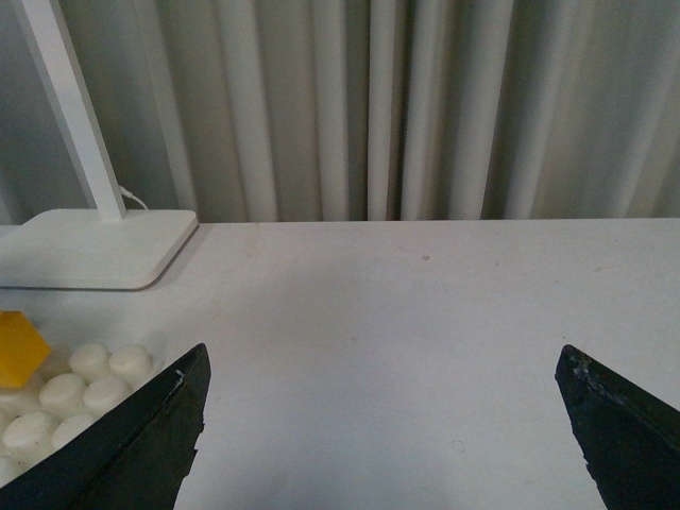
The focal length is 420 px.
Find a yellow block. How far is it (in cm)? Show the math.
Location: (24, 350)
Opposite edges: (24, 317), (24, 383)
Apparent size = 383 − 317 = 66 px
Real size ≈ 3.9 cm
Distance from the camera = focal length × real size / apparent size = 420 × 3.9 / 66 = 24.8 cm
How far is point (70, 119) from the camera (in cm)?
44.7
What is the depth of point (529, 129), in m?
0.511
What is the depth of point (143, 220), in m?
0.513
